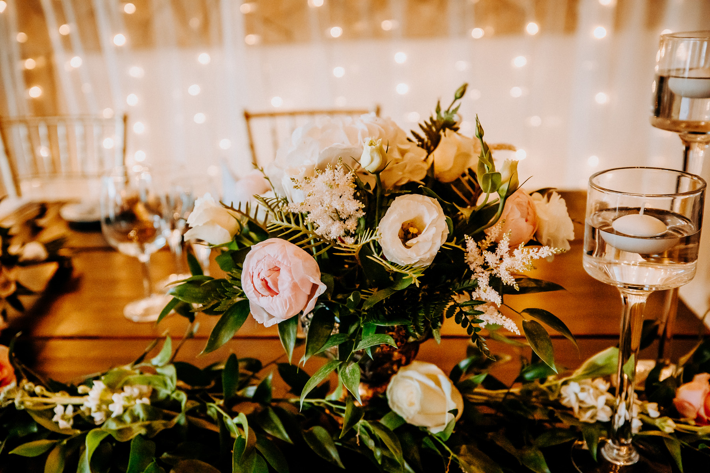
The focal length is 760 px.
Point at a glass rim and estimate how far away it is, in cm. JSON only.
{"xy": [656, 169], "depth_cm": 64.9}
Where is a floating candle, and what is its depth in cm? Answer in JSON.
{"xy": [639, 234], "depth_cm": 60.3}
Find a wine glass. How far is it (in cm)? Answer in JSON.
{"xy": [135, 228], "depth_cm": 100.6}
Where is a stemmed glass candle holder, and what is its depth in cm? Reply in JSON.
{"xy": [639, 261], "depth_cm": 61.6}
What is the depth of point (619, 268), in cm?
62.6
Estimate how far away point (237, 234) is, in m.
0.685
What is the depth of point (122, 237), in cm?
101.2
